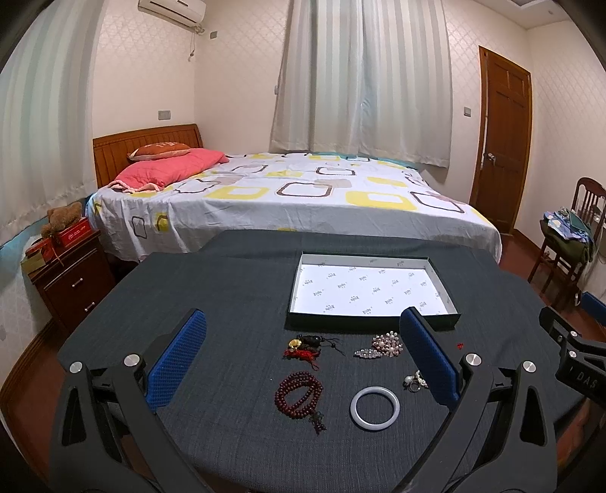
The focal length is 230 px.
- estimated depth of the spot at <424, 219>: 718 millimeters
- farther one between the spot at <409, 409> and the spot at <381, 348>: The spot at <381, 348>
- the spot at <330, 296> z distance from camera: 470 millimeters
- the spot at <307, 196> range from camera: 868 millimeters
- the spot at <424, 219> distance from the spot at <381, 348>: 535 millimeters
